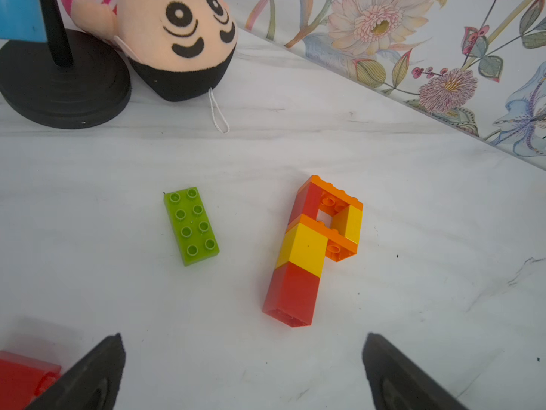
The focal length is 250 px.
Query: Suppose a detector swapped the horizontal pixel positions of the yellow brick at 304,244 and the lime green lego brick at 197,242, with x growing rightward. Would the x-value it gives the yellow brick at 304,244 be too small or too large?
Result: too small
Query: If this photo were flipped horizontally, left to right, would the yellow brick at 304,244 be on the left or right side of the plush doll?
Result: left
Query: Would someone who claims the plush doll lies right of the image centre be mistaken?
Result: yes
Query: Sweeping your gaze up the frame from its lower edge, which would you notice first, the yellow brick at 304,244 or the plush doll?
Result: the yellow brick
